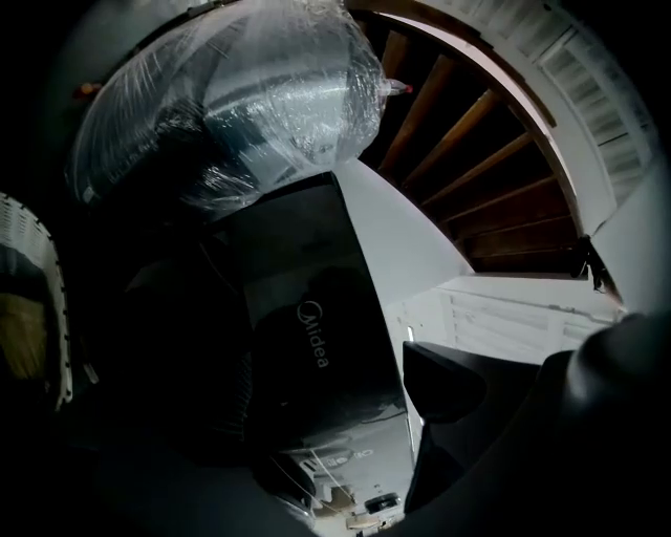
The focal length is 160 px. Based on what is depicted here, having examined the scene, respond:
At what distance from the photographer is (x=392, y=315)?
4089 millimetres

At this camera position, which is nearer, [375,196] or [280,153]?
[280,153]

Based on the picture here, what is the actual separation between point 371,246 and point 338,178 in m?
0.783

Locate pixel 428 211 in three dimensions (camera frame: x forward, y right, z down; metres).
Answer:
(1.451, 0.989, -0.577)

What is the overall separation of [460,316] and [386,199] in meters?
2.005

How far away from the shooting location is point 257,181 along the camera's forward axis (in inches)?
17.86

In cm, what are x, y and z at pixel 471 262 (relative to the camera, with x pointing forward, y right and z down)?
(145.9, 156.6, -4.5)

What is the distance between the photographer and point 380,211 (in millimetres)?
1504

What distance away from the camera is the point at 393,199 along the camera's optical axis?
1495mm

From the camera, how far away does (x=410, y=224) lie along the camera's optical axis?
4.930 feet

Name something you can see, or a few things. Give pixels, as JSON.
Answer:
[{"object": "Midea logo", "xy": [315, 346]}, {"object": "wooden stair", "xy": [472, 157]}]

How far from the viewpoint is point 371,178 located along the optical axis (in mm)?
1498

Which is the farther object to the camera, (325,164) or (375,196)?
(375,196)

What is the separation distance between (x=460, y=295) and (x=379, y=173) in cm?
178.8

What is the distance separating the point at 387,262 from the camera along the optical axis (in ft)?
5.019

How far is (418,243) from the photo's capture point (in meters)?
1.513

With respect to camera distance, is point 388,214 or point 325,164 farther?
point 388,214

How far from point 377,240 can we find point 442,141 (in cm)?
99.6
